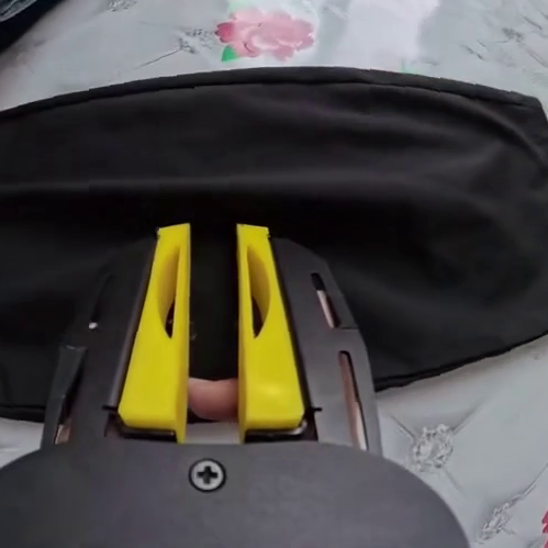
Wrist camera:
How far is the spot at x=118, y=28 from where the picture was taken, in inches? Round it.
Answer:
8 in
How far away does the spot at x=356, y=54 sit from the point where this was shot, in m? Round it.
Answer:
0.22 m
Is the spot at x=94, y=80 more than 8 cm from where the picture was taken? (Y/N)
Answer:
Y
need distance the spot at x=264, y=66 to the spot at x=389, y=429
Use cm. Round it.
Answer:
26 cm
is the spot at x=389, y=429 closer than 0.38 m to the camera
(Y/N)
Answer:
Y
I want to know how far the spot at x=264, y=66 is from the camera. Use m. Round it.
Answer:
0.21 m
